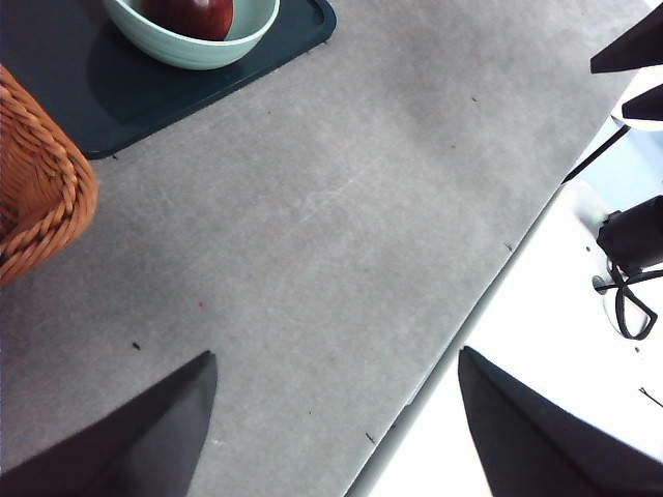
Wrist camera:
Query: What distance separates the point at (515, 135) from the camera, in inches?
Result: 19.3
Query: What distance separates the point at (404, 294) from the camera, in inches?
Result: 14.3
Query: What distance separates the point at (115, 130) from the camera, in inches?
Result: 12.0
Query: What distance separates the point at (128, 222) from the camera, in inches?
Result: 11.5
